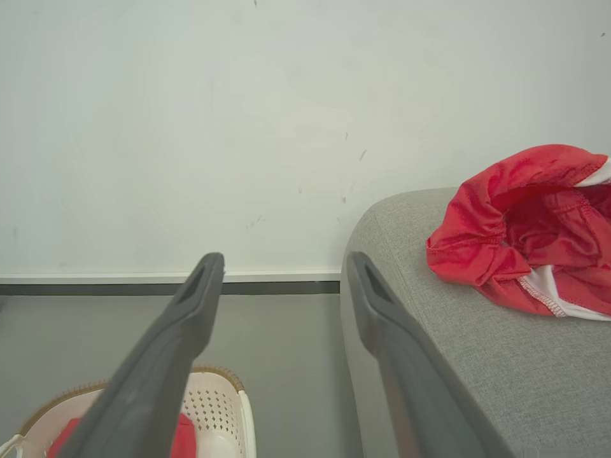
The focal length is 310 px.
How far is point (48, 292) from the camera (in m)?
0.788
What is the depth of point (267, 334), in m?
0.675
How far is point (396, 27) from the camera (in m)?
0.468
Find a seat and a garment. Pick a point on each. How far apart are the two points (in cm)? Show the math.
Seat: at (526, 357), depth ≈ 22.1 cm
Garment: at (550, 235), depth ≈ 25.8 cm
Offset in the image plane ≈ 10.4 cm
Depth offset = 25.8 - 22.1 = 3.7 cm
Total distance = sqrt(offset in the image plane^2 + depth offset^2) = sqrt(10.4^2 + 3.7^2) = 11.0 cm
